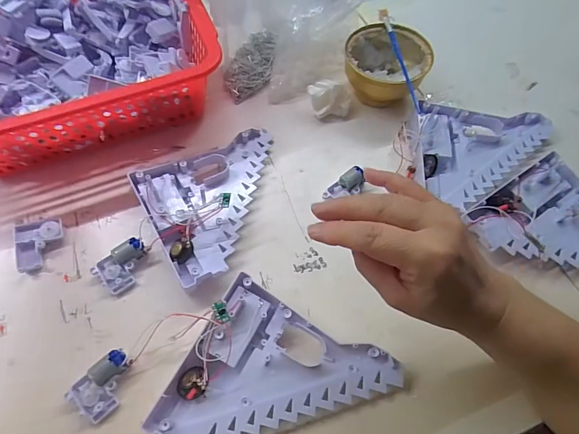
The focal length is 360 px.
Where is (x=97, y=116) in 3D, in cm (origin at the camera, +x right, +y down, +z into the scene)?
(-18.8, -9.9, 35.4)

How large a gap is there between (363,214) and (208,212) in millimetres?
185

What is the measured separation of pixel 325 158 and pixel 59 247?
0.952 feet

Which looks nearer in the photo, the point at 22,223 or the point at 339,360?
the point at 339,360

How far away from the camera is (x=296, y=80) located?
1.471 ft

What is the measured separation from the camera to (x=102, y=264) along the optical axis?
33.6 cm

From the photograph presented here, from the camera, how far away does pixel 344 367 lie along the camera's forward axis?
0.294 metres

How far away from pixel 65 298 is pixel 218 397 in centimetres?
17.2

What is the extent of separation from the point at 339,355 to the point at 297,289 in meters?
0.071

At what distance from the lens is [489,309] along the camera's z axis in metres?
0.232

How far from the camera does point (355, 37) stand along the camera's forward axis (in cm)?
42.7

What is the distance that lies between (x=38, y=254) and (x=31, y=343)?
0.082 metres

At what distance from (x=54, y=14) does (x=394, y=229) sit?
0.435m

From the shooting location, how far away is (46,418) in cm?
28.6

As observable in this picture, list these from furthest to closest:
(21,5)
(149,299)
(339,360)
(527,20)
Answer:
(527,20) → (21,5) → (149,299) → (339,360)

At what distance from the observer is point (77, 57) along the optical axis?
0.406 m

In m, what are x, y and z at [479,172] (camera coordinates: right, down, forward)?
(0.200, -0.047, 0.381)

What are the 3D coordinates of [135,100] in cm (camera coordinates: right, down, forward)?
(-15.1, -11.3, 35.3)

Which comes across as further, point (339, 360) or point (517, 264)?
point (517, 264)

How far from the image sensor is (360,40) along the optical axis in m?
0.433

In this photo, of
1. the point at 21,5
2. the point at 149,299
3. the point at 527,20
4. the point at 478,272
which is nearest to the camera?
the point at 478,272

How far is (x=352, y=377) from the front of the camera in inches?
11.47

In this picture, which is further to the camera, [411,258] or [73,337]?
[73,337]
